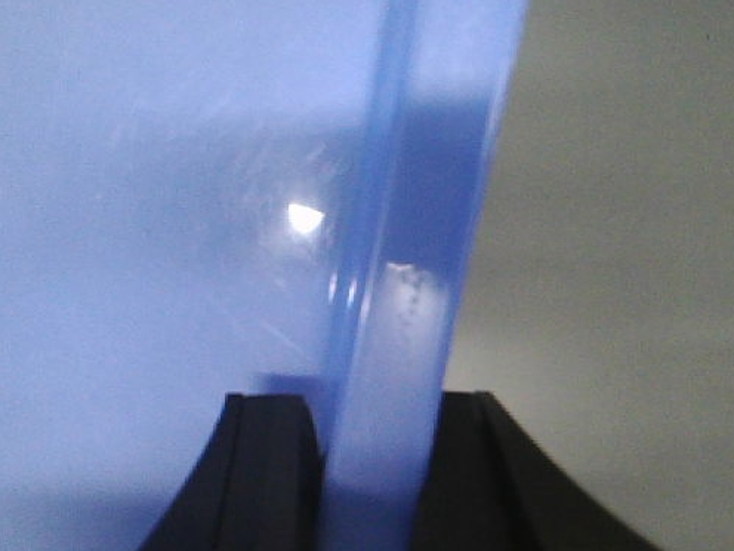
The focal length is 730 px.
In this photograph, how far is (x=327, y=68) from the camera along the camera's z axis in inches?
5.45

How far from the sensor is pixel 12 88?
5.45 inches

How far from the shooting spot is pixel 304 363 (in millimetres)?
143

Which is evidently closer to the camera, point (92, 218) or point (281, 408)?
point (281, 408)

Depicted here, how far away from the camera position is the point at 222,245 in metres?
0.142

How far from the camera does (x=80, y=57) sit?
138 millimetres

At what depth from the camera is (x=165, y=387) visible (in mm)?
145

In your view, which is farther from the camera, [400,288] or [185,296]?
[185,296]

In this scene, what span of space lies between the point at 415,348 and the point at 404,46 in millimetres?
59

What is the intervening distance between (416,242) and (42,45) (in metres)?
0.087

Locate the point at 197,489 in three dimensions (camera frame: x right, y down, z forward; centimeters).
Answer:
(-2.0, 2.5, 8.6)

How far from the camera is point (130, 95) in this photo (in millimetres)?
140

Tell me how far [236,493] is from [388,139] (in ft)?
0.227

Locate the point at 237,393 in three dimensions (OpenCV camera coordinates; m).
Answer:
(-0.024, 0.022, 0.139)

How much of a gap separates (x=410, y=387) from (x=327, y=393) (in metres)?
0.050

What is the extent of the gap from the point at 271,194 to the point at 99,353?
0.046 metres

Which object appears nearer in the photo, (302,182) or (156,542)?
(156,542)

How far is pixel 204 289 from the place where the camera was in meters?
0.143

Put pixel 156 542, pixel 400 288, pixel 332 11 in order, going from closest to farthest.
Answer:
1. pixel 156 542
2. pixel 400 288
3. pixel 332 11

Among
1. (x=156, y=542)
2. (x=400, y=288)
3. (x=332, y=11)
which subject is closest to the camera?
(x=156, y=542)

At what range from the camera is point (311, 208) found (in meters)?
0.140

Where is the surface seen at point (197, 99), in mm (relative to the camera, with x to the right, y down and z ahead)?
(-33, -34, 141)

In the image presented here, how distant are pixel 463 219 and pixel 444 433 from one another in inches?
1.13
